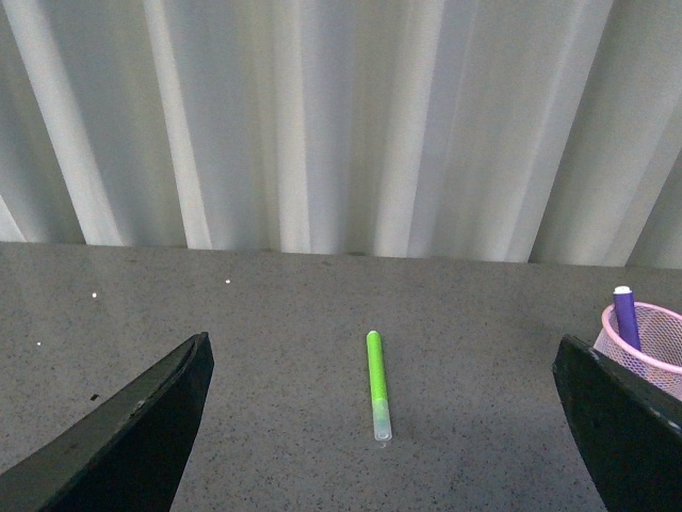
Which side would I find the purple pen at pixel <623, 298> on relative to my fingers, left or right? Relative to my fingers, the purple pen at pixel <623, 298> is on my right.
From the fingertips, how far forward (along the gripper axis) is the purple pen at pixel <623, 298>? Depth-wise, along the approach, the purple pen at pixel <623, 298> lies in front of the fingers by 250 mm.
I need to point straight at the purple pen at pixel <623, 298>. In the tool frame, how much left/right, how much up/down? To line the gripper up with the purple pen at pixel <623, 298> in its own frame, it should move 259 mm to the right and 159 mm down.
